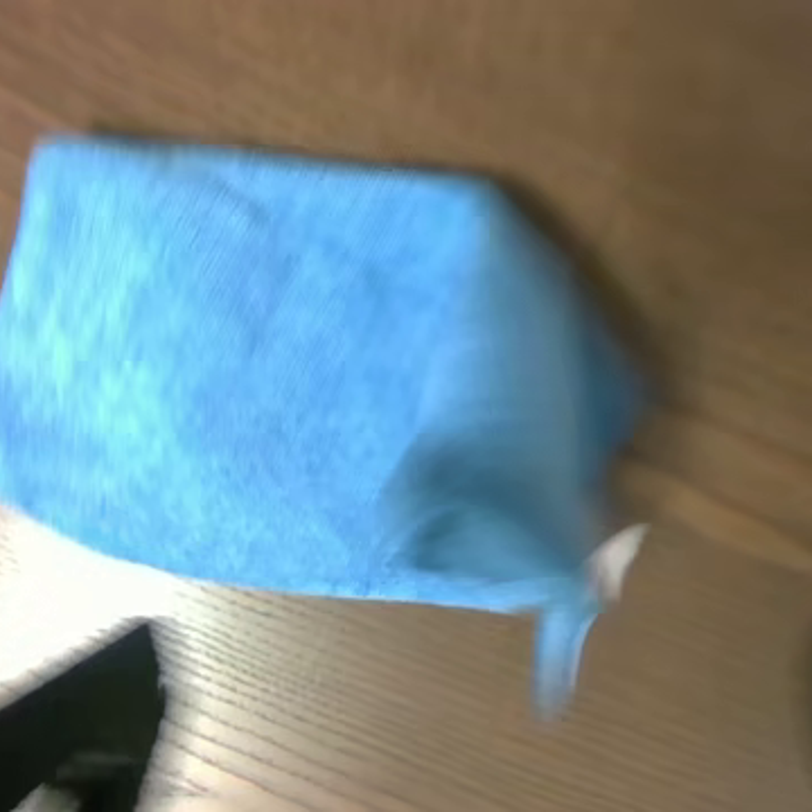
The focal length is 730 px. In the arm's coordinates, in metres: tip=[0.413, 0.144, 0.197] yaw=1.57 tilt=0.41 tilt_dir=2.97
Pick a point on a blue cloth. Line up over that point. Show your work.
Blue cloth: pixel (296, 395)
Spot straight below the gripper: (449, 474)
Offset right in the image: about -0.061 m
Offset up in the image: about 0.033 m
Image right, in the arm's axes = (cos(yaw), sin(yaw)) = (cos(1.57), sin(1.57)) = (0.001, 1.000)
Image up, in the arm's axes = (-sin(yaw), cos(yaw)) = (-1.000, 0.001)
Move = offset right * image right + offset up * image up = -0.061 * (0.001, 1.000) + 0.033 * (-1.000, 0.001) = (-0.033, -0.061) m
Goal = tip + move = (0.413, 0.144) + (-0.033, -0.061) = (0.380, 0.083) m
Distance to move = sqrt((-0.033)^2 + (-0.061)^2) = 0.069 m
Lined up before moving (within 0.02 m)? 0.069 >= 0.02, so no
